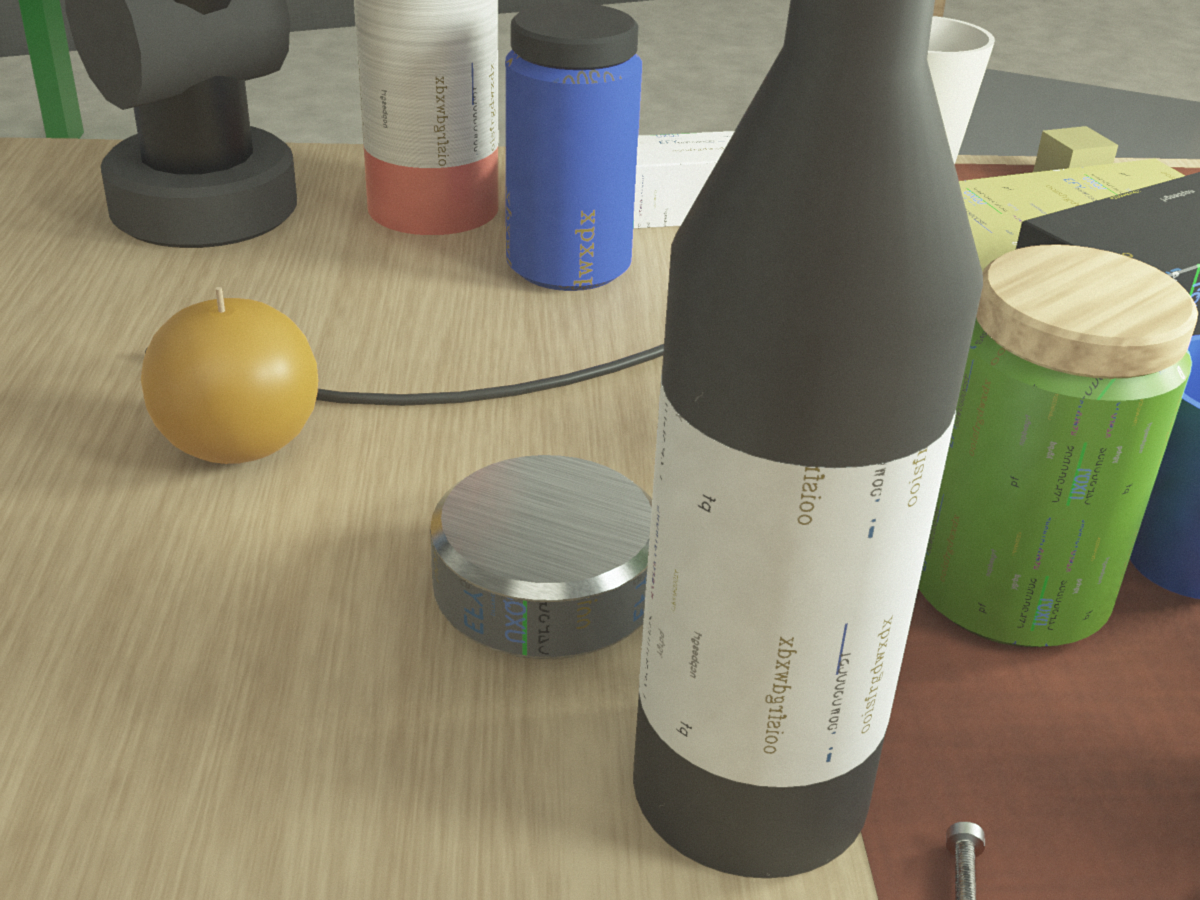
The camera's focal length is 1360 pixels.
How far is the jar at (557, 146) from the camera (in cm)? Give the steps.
Real size ≈ 6.6 cm
Opposite edges: (506, 146), (637, 146)
Size in pixels = 637 − 506 = 131 px
Distance from the camera = focal length × real size ÷ size in pixels = 1360 × 6.6 ÷ 131 = 68.5 cm
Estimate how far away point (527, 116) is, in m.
0.662
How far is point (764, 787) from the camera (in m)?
0.385
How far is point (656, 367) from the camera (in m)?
0.652
